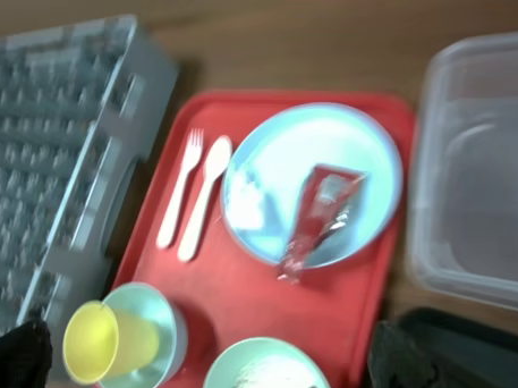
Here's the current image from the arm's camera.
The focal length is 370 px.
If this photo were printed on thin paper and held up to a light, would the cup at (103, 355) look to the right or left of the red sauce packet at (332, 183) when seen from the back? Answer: right
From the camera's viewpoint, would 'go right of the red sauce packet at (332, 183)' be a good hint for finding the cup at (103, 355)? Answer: no
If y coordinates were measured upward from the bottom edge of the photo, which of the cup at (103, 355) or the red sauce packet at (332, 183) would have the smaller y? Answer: the cup
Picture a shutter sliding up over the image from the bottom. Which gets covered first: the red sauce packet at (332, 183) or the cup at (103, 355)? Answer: the cup
